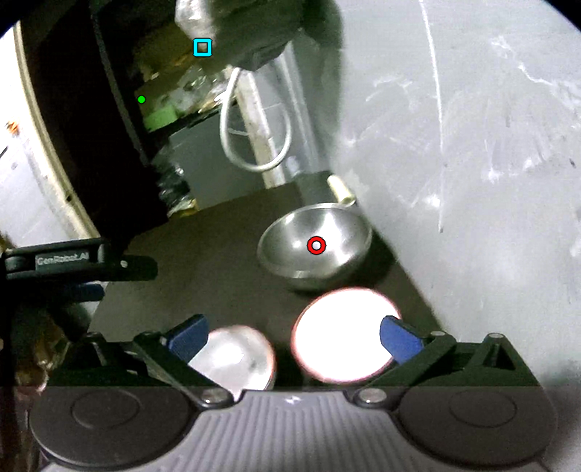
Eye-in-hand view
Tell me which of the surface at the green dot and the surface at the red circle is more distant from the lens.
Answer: surface at the green dot
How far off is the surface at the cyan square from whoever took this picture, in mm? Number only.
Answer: 312
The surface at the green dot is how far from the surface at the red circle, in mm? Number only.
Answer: 2011
